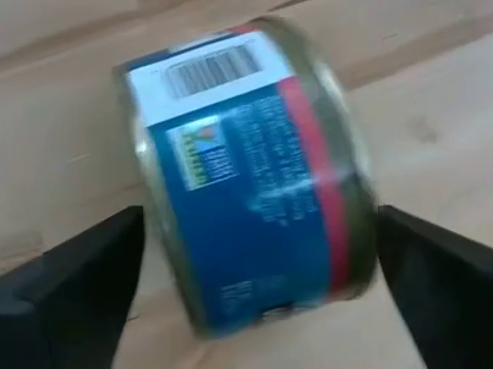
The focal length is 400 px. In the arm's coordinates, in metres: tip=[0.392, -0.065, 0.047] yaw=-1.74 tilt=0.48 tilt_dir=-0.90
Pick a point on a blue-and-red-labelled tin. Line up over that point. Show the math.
Blue-and-red-labelled tin: at (250, 149)
Going straight down, the gripper lands at: (261, 222)
Error right in the image ≈ -0.013 m
Error up in the image ≈ 0.019 m
Image right, in the arm's axes = (cos(yaw), sin(yaw)) = (cos(-1.74), sin(-1.74)) = (-0.168, -0.986)
Image up, in the arm's axes = (-sin(yaw), cos(yaw)) = (0.986, -0.168)
Move = error right × image right + error up × image up = -0.013 × (-0.168, -0.986) + 0.019 × (0.986, -0.168) = (0.021, 0.010) m
New position = tip + move = (0.392, -0.065) + (0.021, 0.010) = (0.413, -0.055) m
Length of the move = √(0.021² + 0.010²) = 0.023 m
Lined up already (within 0.02 m)? 0.023 ≥ 0.02, so no
